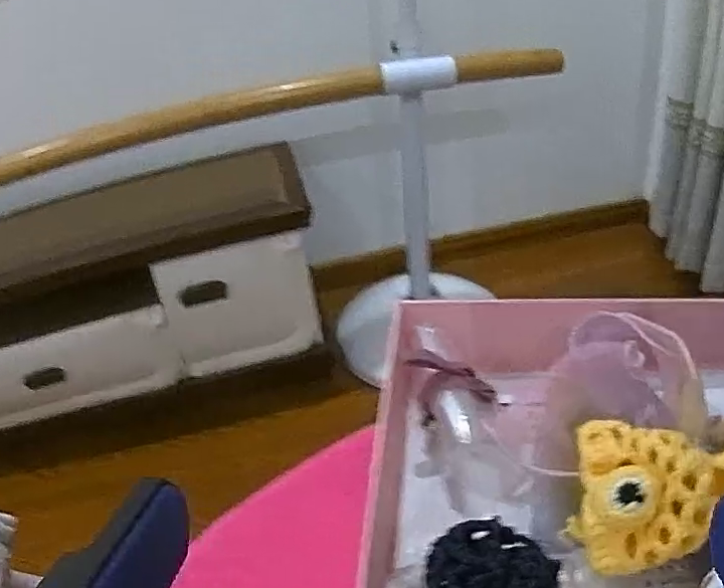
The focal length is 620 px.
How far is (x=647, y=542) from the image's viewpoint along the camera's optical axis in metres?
0.228

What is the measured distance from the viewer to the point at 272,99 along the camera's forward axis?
3.323 ft

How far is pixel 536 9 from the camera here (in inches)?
50.85

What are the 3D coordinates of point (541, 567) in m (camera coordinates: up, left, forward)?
(-0.114, -0.072, 0.237)

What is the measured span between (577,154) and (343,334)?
0.770m

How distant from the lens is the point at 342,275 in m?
1.562

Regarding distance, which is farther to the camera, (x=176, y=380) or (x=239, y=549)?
(x=176, y=380)

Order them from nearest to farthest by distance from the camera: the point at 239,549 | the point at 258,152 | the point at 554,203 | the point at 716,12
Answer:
the point at 239,549, the point at 716,12, the point at 258,152, the point at 554,203

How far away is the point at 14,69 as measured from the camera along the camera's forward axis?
110.4cm

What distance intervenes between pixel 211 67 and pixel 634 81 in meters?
1.031

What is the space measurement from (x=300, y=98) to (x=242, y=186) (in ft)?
0.930

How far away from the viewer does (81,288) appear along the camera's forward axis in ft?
3.797

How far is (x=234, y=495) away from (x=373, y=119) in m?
0.834

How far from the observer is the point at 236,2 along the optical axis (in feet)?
3.747

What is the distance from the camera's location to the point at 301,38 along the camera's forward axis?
47.90 inches

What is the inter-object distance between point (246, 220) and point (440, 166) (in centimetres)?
56.4

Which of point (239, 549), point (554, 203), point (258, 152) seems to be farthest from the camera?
point (554, 203)

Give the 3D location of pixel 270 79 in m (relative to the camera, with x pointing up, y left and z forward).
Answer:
(0.441, 0.196, 1.252)

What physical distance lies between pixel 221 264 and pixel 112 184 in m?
0.407

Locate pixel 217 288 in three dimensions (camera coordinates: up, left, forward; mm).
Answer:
(10, 266, 1145)

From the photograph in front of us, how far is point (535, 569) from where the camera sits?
236mm

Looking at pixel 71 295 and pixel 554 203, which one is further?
pixel 554 203

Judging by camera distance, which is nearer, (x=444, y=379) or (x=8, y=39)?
(x=444, y=379)
